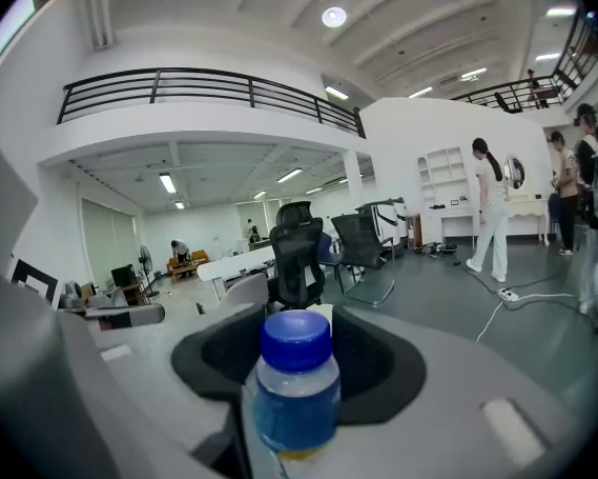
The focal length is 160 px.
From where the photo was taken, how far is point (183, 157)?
2.38 meters

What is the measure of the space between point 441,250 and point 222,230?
21.727ft

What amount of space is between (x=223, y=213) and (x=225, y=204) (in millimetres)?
349

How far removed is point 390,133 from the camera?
304.9 cm

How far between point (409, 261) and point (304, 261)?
207.0 centimetres

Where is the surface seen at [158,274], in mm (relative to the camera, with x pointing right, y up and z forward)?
(-5183, -1354, 4693)

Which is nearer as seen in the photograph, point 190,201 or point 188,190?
point 188,190

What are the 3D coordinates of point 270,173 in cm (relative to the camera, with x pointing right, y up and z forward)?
(-87.0, 202.0, 456.7)

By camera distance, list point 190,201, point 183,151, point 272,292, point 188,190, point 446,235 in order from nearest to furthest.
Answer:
point 272,292
point 183,151
point 446,235
point 188,190
point 190,201

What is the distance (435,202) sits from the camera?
2.64 meters

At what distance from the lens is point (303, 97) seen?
8.680 feet

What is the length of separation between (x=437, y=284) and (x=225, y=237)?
6392 millimetres

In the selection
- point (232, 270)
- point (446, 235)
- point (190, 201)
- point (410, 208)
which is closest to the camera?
point (232, 270)

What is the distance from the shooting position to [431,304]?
124.3 cm

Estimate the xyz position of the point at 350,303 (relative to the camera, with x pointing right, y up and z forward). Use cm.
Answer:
(57.7, -72.6, 169.1)

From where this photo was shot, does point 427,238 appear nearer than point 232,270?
No

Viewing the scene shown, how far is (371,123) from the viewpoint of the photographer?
3372 millimetres

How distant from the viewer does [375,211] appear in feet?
8.87

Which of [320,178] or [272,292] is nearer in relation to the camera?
[272,292]

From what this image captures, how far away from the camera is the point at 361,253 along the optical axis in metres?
1.67

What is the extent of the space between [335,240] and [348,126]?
3.02 m

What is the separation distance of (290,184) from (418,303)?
517.8 centimetres

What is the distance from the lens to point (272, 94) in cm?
225.7
